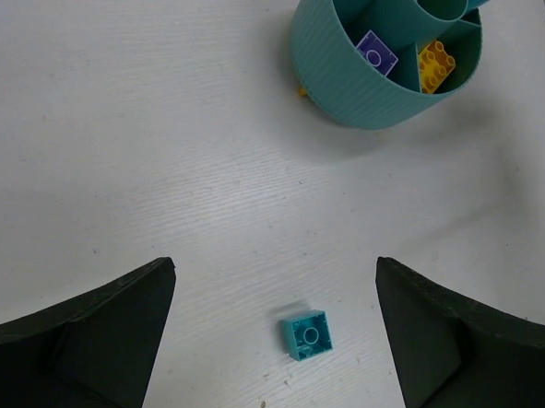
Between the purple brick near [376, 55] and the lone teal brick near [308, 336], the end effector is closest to the lone teal brick.
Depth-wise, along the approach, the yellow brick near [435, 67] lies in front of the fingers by 216 mm.
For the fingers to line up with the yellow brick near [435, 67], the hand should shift 134 mm right.
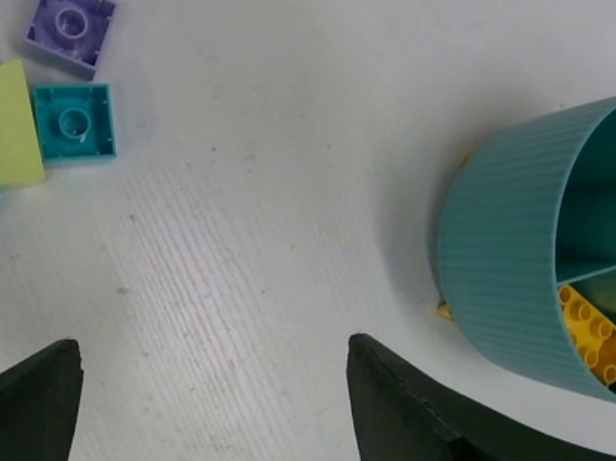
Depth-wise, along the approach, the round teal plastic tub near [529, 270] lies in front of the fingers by 81 mm.
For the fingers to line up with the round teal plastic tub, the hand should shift 133 mm right.
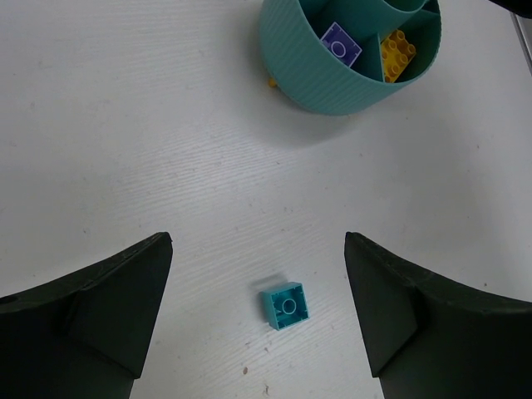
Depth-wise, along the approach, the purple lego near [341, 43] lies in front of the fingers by 178 mm.
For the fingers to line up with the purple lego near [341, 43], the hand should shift 64 mm right.
